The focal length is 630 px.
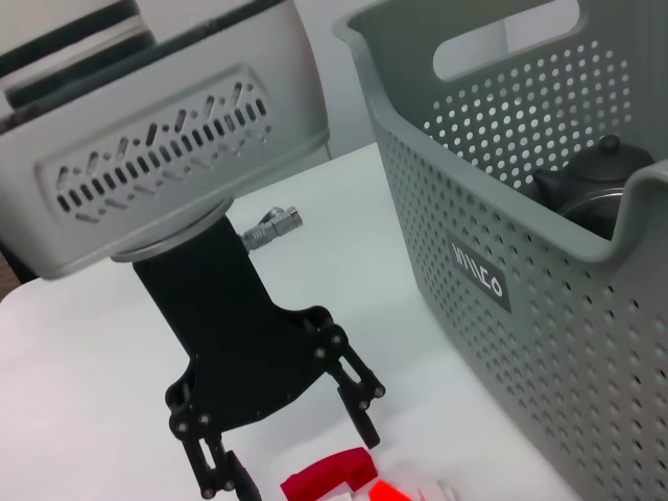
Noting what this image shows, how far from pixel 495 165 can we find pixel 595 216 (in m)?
0.08

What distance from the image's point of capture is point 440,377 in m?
0.39

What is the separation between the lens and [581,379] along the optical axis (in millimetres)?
235

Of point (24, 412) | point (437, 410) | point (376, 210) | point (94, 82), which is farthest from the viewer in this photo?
point (376, 210)

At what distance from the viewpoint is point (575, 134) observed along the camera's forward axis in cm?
47.0

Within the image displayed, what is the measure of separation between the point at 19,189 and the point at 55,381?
353 millimetres

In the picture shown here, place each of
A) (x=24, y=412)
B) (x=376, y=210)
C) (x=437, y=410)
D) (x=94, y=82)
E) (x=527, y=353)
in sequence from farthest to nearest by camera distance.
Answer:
(x=376, y=210) → (x=24, y=412) → (x=437, y=410) → (x=527, y=353) → (x=94, y=82)

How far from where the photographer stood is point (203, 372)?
0.27m

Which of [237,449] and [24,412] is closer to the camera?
[237,449]

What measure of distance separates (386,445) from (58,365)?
296 millimetres

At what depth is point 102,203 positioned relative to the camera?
19.5cm

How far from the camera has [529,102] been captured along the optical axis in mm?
450

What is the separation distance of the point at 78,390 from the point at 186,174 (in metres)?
0.34

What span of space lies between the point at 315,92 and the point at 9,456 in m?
0.37

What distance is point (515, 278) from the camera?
0.826ft

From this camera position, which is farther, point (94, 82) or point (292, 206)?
point (292, 206)

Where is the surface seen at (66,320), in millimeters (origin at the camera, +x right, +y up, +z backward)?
(-244, -60, -568)

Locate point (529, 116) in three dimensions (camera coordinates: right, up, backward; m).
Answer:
(0.135, 0.098, -0.454)

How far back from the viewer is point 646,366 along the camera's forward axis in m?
0.19

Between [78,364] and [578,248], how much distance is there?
0.43 m

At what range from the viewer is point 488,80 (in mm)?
436

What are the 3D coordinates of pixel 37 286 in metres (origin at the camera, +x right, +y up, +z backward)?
(-0.305, -0.033, -0.643)
